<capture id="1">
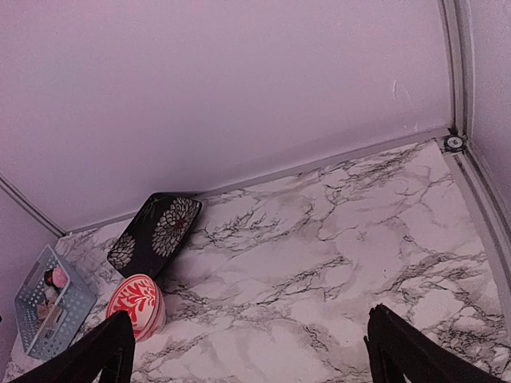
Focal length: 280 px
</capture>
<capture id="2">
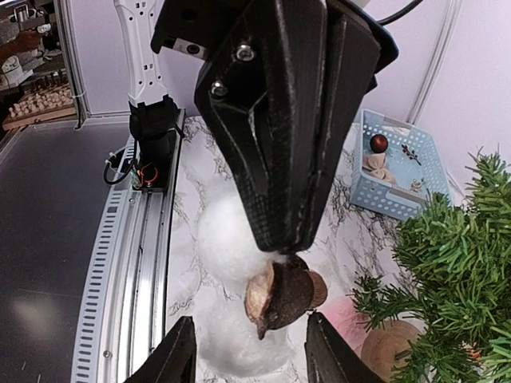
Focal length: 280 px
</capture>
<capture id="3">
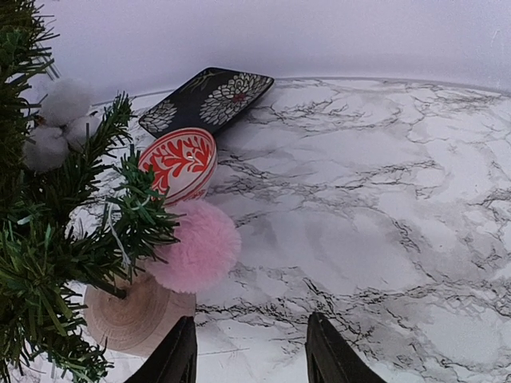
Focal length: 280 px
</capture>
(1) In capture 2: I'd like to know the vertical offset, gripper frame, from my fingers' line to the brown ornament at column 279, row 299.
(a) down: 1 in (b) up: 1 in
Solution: b
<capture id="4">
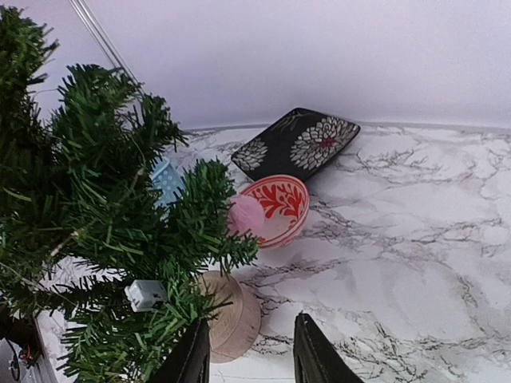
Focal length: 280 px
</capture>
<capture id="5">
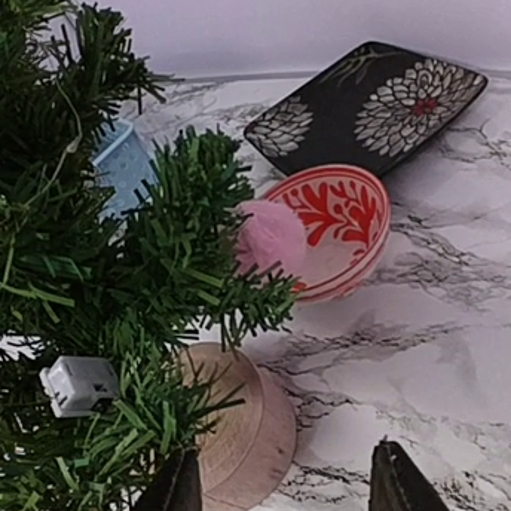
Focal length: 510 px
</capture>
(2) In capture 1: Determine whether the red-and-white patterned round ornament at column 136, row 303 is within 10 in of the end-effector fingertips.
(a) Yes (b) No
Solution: b
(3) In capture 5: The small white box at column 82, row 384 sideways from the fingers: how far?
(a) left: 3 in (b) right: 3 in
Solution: a
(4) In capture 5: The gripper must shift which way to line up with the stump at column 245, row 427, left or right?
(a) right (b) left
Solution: b
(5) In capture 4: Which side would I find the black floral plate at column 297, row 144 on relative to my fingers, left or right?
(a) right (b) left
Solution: a
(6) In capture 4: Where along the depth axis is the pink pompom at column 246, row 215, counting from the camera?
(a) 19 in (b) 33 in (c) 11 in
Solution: c
